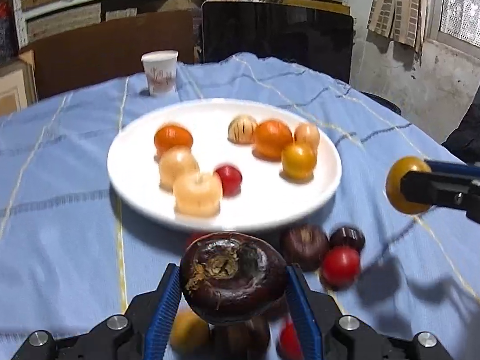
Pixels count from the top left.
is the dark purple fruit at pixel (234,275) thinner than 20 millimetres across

no

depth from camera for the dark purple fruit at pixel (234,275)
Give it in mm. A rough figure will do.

That's 108 millimetres.

